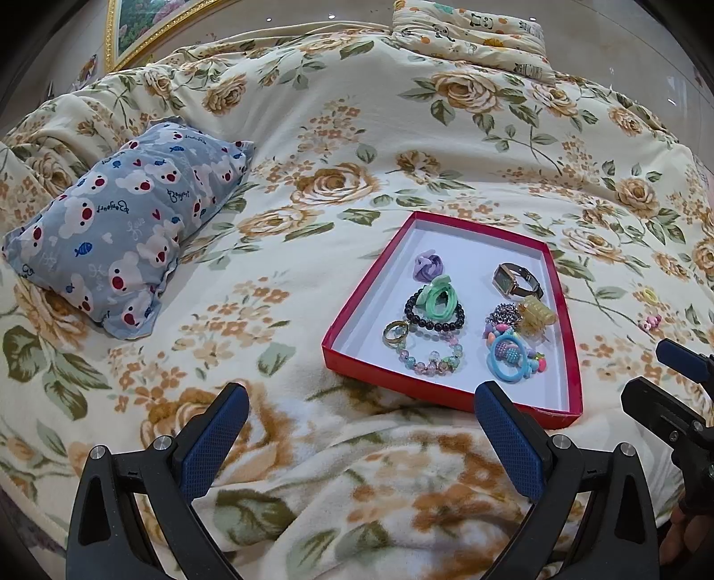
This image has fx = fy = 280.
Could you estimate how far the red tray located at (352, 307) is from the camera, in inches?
Roughly 10.1 in from the viewpoint.
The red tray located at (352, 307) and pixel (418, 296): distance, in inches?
Just about 2.9 in.
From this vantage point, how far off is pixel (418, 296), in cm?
It's 28.1 cm away.
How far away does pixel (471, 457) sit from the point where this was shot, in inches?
It's roughly 6.1 in from the lens.
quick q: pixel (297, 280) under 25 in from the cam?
yes
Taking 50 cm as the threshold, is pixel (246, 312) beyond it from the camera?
no
